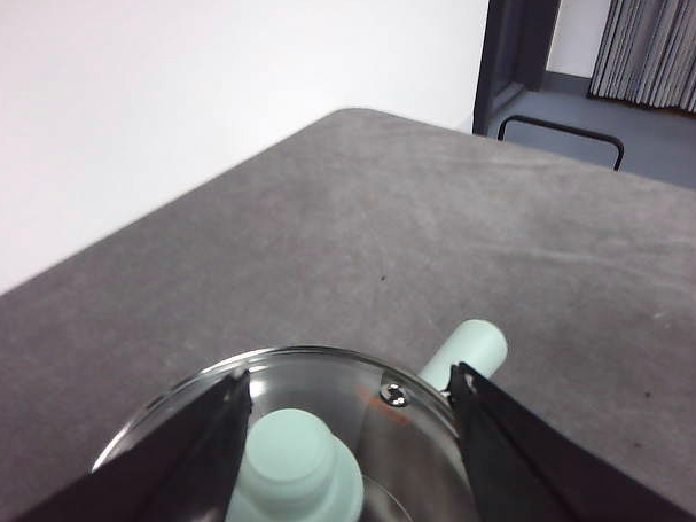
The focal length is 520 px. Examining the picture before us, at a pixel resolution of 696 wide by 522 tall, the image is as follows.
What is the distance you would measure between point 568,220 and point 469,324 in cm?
36.4

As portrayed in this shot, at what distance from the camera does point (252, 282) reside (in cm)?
51.4

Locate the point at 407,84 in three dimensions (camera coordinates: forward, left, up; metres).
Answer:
(1.054, -0.121, 0.358)

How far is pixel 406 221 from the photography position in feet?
1.975

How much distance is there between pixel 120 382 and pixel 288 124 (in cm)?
47.8

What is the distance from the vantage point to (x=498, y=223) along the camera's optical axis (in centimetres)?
60.4

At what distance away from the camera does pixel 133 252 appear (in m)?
0.548

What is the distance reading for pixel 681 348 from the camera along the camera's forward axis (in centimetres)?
45.4

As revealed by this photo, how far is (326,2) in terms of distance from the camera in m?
0.755

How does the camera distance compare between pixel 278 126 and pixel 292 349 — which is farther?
pixel 278 126

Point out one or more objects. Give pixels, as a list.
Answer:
- clear glass lid (320,382)

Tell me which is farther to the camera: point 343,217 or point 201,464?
point 343,217

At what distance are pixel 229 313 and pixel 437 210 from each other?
0.922 ft

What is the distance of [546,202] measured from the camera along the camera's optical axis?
2.098ft

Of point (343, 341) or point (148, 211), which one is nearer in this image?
point (343, 341)

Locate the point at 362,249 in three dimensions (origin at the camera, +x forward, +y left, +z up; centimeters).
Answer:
(56.1, -1.6, 1.2)

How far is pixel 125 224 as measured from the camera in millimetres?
593

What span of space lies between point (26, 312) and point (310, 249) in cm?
27.0
